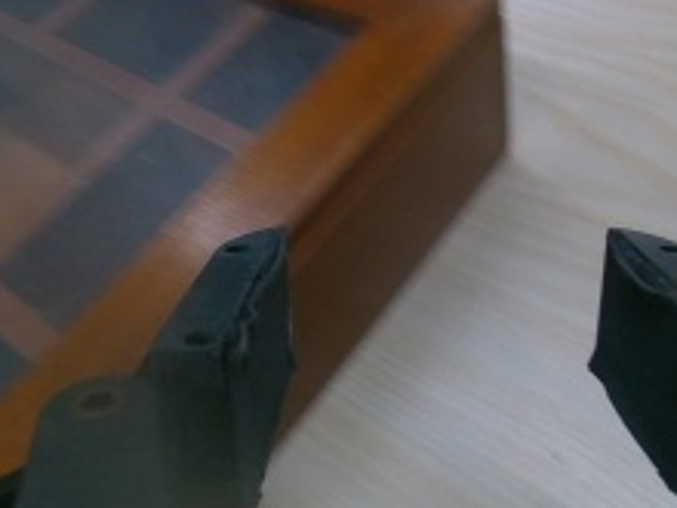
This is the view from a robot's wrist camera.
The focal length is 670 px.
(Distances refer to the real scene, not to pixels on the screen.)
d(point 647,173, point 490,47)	63 millimetres
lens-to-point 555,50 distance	232 millimetres
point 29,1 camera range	230 millimetres
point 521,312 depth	182 millimetres
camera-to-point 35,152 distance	188 millimetres
